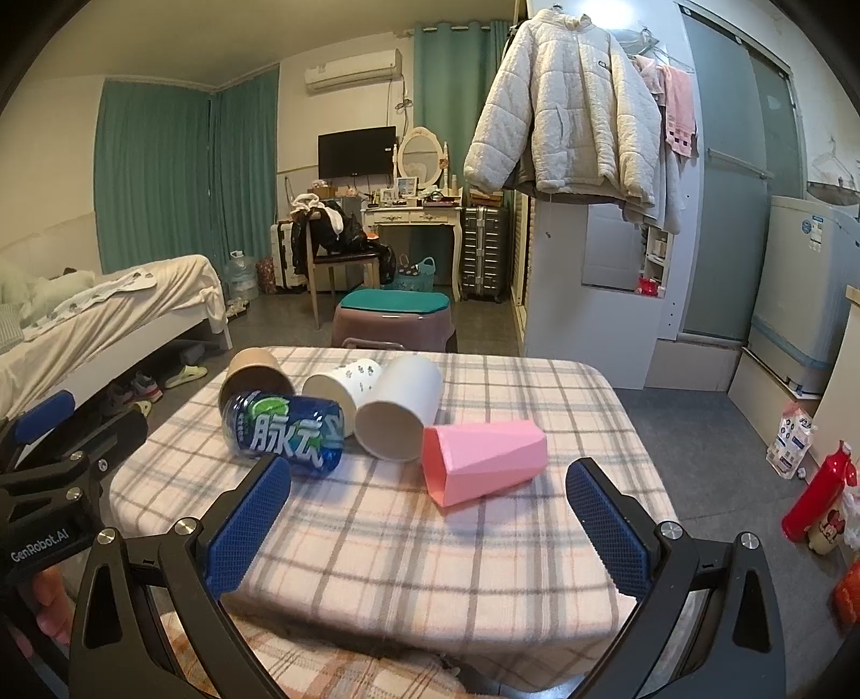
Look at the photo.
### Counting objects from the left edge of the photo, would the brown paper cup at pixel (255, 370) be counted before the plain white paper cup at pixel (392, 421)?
yes

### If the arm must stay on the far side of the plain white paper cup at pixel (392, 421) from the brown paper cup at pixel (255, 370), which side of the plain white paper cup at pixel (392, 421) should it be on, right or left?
right

